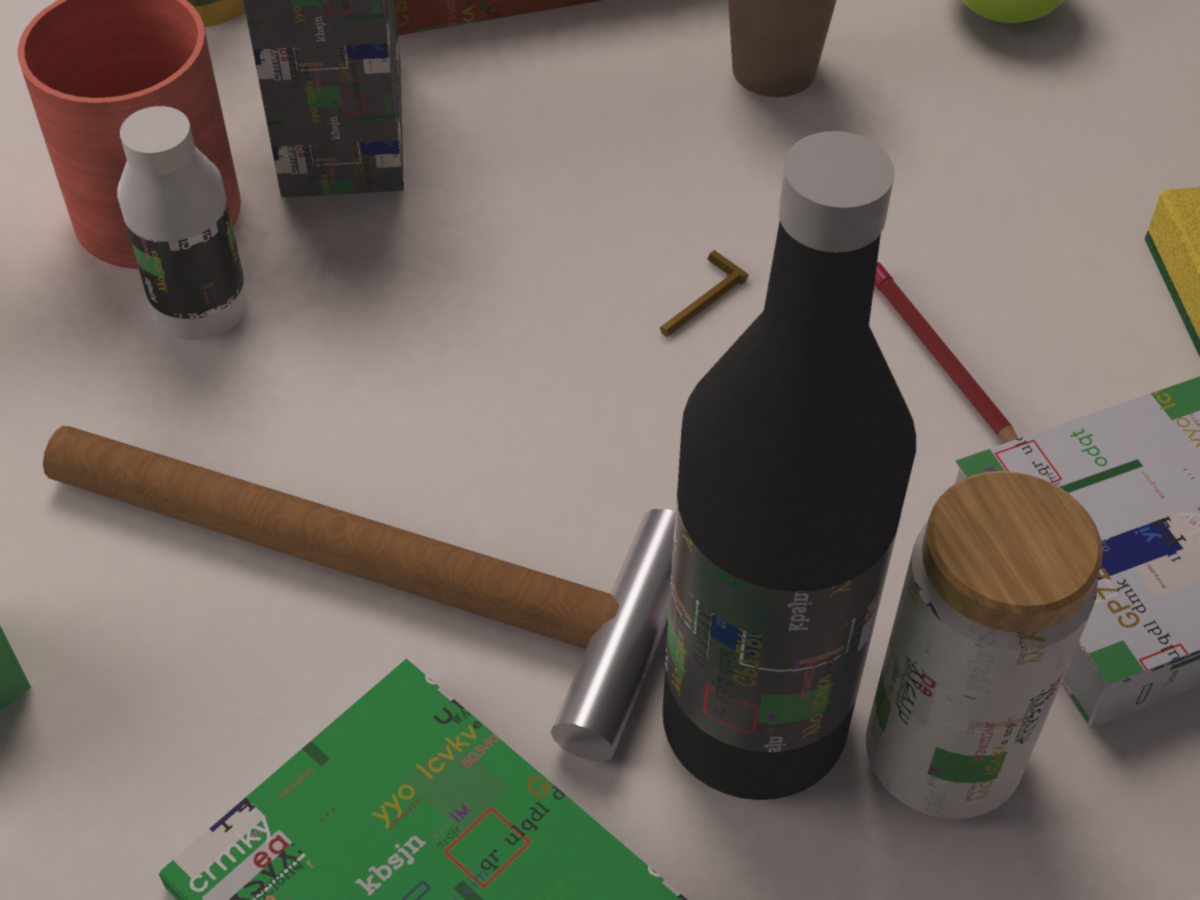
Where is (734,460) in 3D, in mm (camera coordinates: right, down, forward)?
(42, 3, 540)

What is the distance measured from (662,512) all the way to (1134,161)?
13.95 inches

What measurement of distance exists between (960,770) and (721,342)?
10.45 inches

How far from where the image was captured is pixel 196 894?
2.127ft

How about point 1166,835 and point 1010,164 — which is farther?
point 1010,164

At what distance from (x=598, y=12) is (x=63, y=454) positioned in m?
0.409

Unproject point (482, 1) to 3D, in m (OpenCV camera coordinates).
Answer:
(-0.065, -0.249, 0.970)

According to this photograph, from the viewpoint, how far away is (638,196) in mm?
896

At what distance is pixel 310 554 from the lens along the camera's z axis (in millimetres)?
740

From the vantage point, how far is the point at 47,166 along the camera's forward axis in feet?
2.977

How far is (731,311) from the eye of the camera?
84.7 centimetres

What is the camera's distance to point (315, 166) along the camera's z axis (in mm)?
878

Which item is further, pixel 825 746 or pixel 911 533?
pixel 911 533

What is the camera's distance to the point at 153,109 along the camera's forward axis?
0.768 metres

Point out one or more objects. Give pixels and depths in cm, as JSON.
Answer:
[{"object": "bottle", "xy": [180, 227], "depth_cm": 77.6}, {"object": "hex key", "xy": [709, 295], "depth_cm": 84.6}]

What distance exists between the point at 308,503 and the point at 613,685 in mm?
158

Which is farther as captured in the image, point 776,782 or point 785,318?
point 776,782

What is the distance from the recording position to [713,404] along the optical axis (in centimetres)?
54.5
